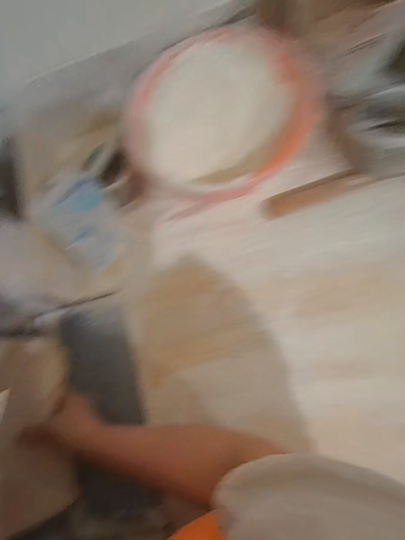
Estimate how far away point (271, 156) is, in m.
0.429
